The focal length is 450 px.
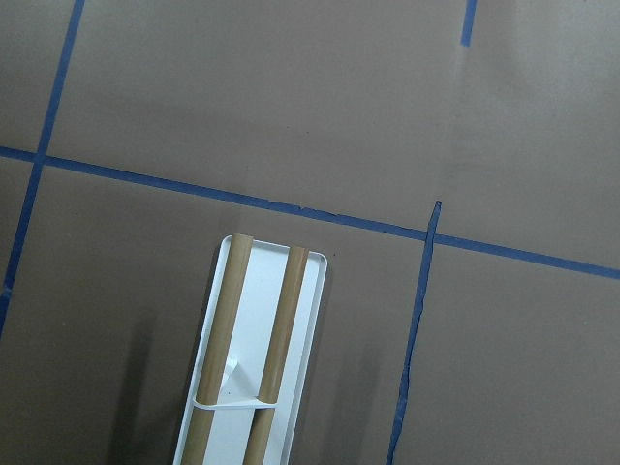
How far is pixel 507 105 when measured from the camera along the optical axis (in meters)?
0.471

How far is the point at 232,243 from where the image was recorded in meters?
0.317

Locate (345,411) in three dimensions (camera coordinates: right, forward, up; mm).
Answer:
(34, 442, -173)

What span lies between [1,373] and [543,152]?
0.586m

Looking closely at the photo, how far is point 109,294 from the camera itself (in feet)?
1.458

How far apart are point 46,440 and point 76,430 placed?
30 mm

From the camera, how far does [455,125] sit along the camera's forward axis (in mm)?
468

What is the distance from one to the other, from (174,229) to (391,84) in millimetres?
268

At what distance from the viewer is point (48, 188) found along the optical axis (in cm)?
45.1

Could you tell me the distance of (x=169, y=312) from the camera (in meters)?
0.445

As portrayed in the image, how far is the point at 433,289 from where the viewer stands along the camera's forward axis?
45.4cm

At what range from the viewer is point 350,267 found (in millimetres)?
454

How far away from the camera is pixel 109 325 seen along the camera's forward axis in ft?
1.450

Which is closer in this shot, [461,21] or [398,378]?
[398,378]

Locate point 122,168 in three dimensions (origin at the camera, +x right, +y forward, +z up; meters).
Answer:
(-0.190, 0.455, 0.068)

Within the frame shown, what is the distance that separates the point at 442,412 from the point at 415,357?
0.059 metres

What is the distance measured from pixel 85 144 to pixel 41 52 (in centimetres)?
10.9

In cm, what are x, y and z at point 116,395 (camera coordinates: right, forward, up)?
(-18.8, 43.7, -15.6)

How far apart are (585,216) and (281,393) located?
0.358 meters
